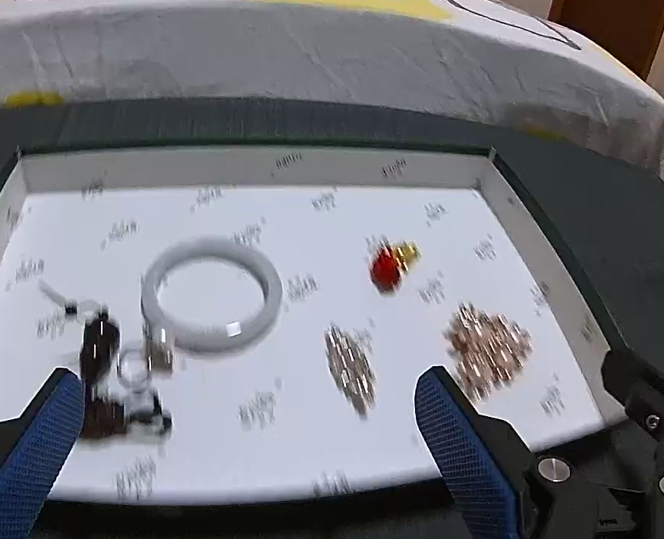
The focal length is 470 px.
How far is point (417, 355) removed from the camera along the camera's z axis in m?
0.225

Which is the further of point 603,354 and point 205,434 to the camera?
point 603,354

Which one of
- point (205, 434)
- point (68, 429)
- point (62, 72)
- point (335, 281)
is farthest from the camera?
point (62, 72)

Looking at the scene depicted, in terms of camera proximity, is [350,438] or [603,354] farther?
[603,354]

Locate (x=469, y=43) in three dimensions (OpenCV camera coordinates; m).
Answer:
(0.152, -0.230, 0.434)

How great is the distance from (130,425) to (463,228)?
0.759 feet

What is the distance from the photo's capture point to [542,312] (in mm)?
261

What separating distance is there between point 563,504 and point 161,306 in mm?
196

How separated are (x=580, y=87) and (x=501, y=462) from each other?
53.9cm

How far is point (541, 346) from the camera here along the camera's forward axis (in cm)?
24.3

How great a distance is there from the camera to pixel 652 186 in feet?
1.534

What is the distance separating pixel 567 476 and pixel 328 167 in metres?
0.252

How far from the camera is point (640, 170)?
497 millimetres

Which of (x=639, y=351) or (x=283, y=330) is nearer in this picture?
(x=283, y=330)

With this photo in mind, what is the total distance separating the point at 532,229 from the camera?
11.12 inches

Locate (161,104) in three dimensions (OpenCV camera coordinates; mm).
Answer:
(-153, -152, 389)

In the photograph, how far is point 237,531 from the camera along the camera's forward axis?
0.154 metres

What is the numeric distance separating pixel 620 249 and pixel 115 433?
0.378 m

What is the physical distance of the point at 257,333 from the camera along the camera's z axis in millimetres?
217

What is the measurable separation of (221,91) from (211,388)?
324mm

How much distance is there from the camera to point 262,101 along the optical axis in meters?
0.410

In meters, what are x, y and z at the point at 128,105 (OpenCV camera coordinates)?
(-0.183, -0.152, 0.381)

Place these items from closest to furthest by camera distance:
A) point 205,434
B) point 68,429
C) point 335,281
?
point 68,429
point 205,434
point 335,281
